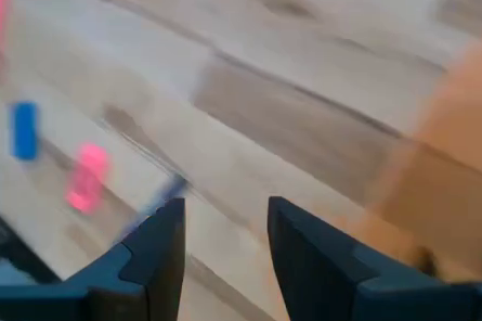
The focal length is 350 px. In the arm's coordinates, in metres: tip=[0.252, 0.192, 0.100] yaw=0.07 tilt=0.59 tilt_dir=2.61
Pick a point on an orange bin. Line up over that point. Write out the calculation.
Orange bin: pixel (461, 172)
Where the gripper would land: (307, 178)
Gap right in the image ≈ 0.074 m
Gap up in the image ≈ 0.006 m
Image right, in the arm's axes = (cos(yaw), sin(yaw)) = (cos(0.07), sin(0.07)) = (0.998, 0.070)
Image up, in the arm's axes = (-sin(yaw), cos(yaw)) = (-0.070, 0.998)
Move = gap right × image right + gap up × image up = 0.074 × (0.998, 0.070) + 0.006 × (-0.070, 0.998) = (0.073, 0.011) m
New position = tip + move = (0.252, 0.192) + (0.073, 0.011) = (0.325, 0.203) m
Length of the move = √(0.073² + 0.011²) = 0.074 m
Lined up before moving (within 0.02 m)? 0.074 ≥ 0.02, so no
